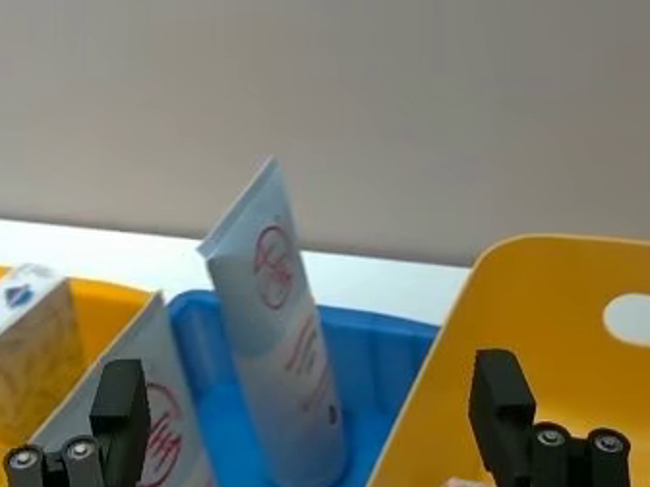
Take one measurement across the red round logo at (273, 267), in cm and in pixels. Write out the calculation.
True size ≈ 3.6 cm
Opposite edges: (273, 225), (273, 308)
Apparent size = 308 - 225 = 83 px
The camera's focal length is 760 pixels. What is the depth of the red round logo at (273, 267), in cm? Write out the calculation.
Depth = focal length · true size / apparent size = 760 · 3.6 / 83 = 33.0 cm
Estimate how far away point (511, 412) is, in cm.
16.8
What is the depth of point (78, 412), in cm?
23.2
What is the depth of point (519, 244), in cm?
36.1
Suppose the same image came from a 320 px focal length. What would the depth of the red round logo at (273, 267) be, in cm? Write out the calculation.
Depth = focal length · true size / apparent size = 320 · 3.6 / 83 = 13.9 cm
